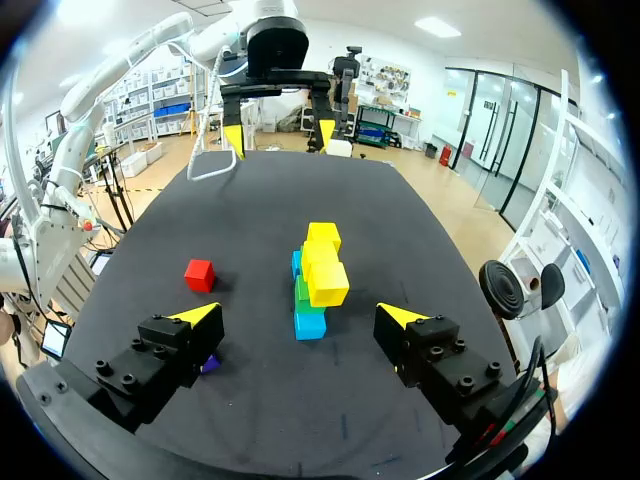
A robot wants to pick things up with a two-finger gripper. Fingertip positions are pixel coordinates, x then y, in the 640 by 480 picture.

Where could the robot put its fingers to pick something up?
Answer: [[194, 302], [212, 260]]

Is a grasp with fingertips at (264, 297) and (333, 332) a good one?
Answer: No

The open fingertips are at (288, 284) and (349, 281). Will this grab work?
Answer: Yes

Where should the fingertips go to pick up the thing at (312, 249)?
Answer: [[282, 276], [348, 269]]

